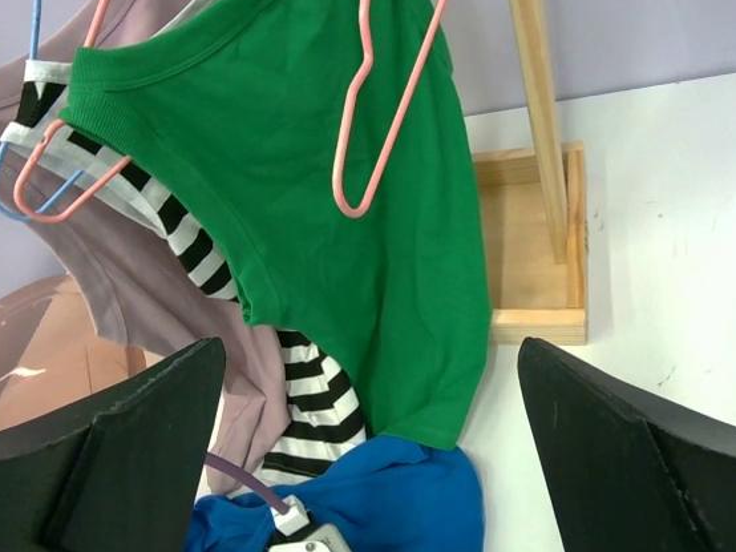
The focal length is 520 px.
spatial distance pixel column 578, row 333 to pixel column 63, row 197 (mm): 454
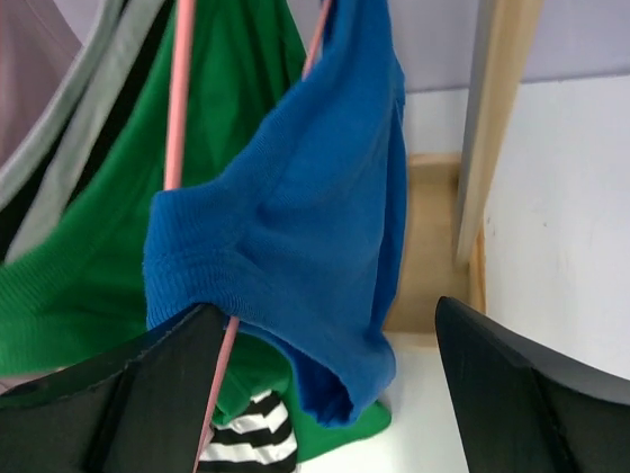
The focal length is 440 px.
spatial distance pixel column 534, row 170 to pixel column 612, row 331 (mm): 214
